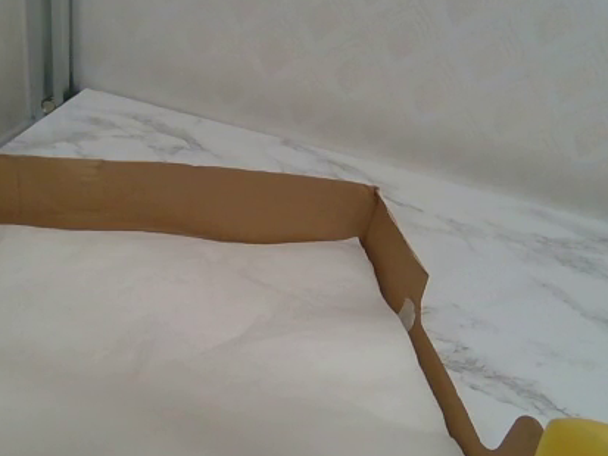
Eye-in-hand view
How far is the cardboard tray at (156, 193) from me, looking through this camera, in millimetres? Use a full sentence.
In this image, the depth of the cardboard tray at (156, 193) is roughly 285 millimetres.
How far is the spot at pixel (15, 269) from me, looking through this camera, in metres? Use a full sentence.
The camera is separated from the spot at pixel (15, 269) by 0.246 metres.
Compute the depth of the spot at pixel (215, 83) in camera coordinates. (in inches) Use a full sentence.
The z-distance from the camera to the spot at pixel (215, 83) is 19.3 inches.
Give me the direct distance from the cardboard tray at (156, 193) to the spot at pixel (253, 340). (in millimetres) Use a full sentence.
The estimated distance from the spot at pixel (253, 340) to the cardboard tray at (156, 193) is 92 millimetres.
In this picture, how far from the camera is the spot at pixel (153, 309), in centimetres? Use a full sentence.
The distance from the camera to the spot at pixel (153, 309) is 24.9 centimetres.
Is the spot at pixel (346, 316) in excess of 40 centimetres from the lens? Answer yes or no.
no
